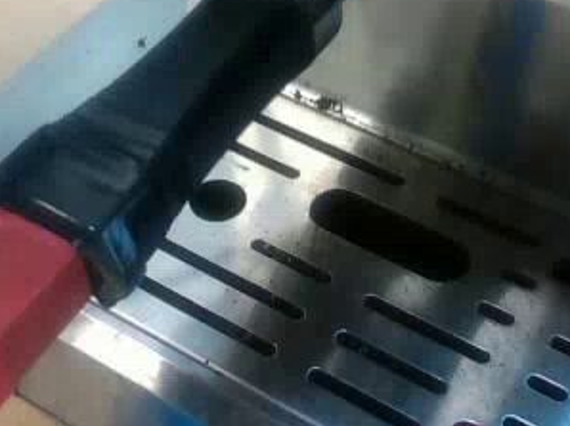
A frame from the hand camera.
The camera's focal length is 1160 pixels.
the handle at (x=171, y=121) camera range (m): 0.231
proximity winner the spot at pixel (x=569, y=29) vs the spot at pixel (x=310, y=90): spot at pixel (x=569, y=29)
greater camera distance (the spot at pixel (x=561, y=218), the spot at pixel (x=48, y=213)): spot at pixel (x=561, y=218)
range the spot at pixel (x=155, y=107) to the handle at (x=171, y=121) (m): 0.005
